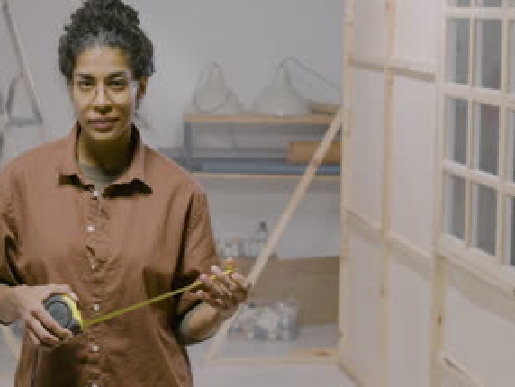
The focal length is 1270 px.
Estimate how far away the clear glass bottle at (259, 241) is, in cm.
612.5
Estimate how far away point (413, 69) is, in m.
4.148
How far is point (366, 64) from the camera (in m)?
4.754
